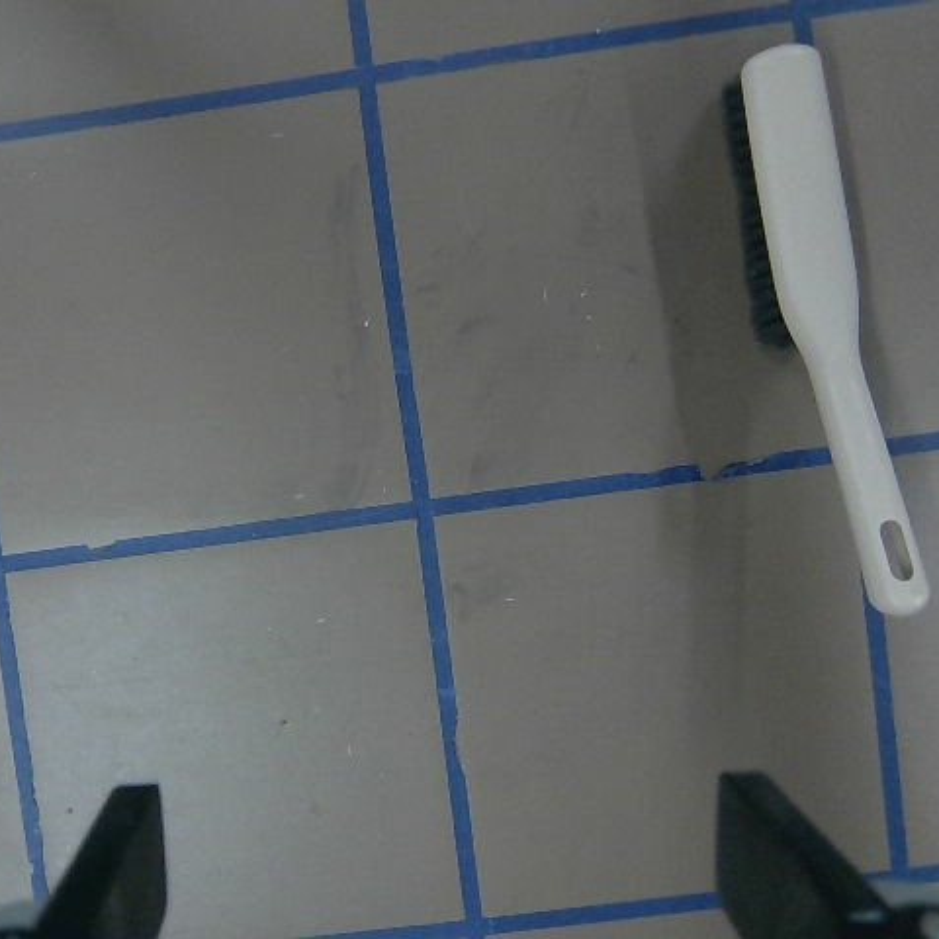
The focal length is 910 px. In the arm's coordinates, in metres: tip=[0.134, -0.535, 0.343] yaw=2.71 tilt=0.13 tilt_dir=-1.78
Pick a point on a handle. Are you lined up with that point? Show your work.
Handle: at (894, 576)
Spot straight below the gripper: (413, 592)
Error right in the picture ≈ 0.219 m
Error up in the picture ≈ 0.012 m
Picture right, in the arm's axes = (cos(yaw), sin(yaw)) = (cos(2.71), sin(2.71)) = (-0.908, 0.418)
Picture up, in the arm's axes = (-sin(yaw), cos(yaw)) = (-0.418, -0.908)
Move = error right × picture right + error up × picture up = 0.219 × (-0.908, 0.418) + 0.012 × (-0.418, -0.908) = (-0.204, 0.081) m
New position = tip + move = (0.134, -0.535) + (-0.204, 0.081) = (-0.070, -0.454) m
Distance to move = √((-0.204)² + 0.081²) = 0.219 m
Lined up (within 0.02 m)? 0.219 ≥ 0.02, so no
